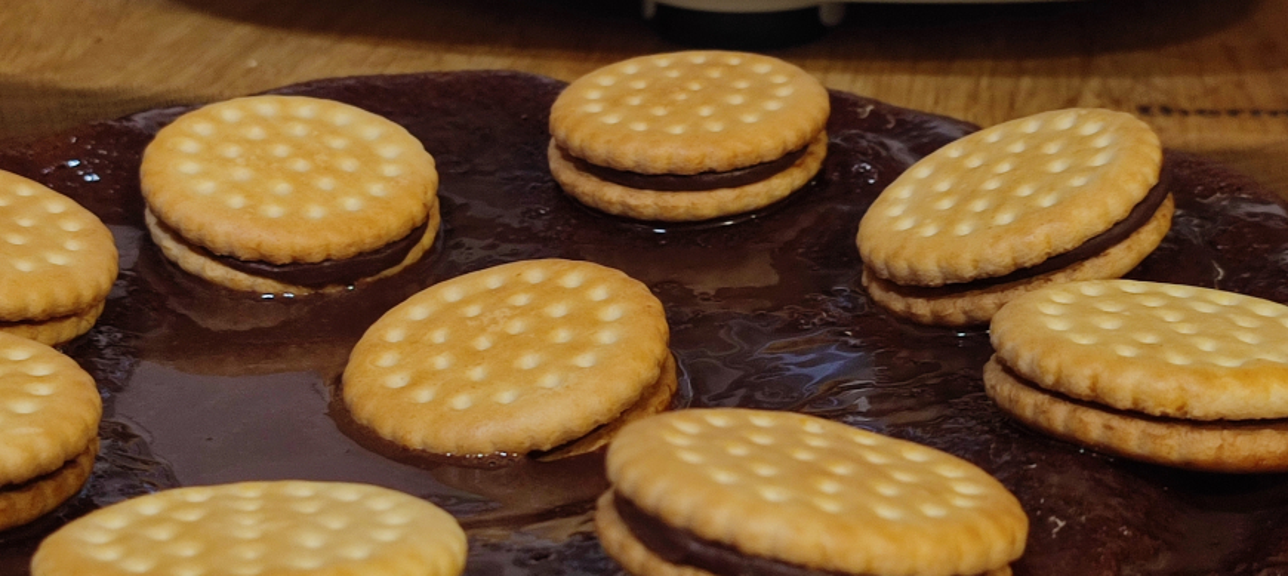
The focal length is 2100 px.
the round butter cookie near <511, 360> tip-to-tip length	0.064 metres
distance from camera to the round butter cookie near <511, 360>	0.408 metres
